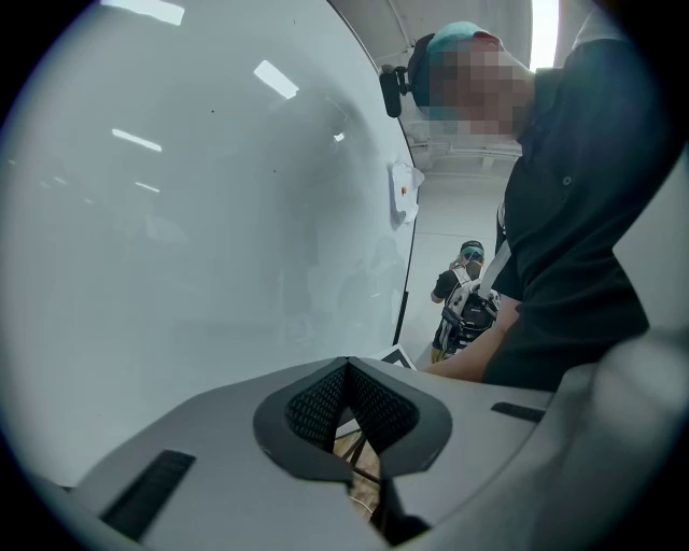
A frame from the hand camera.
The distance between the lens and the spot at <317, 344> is 236 millimetres.
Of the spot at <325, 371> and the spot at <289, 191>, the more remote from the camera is the spot at <289, 191>.
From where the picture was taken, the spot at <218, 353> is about 116 millimetres away.
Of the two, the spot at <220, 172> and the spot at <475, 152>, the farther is the spot at <475, 152>.
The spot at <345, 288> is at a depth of 283 millimetres.
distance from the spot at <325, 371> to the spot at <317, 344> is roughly 166 millimetres
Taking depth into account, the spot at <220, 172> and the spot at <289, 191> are 73 millimetres apart.
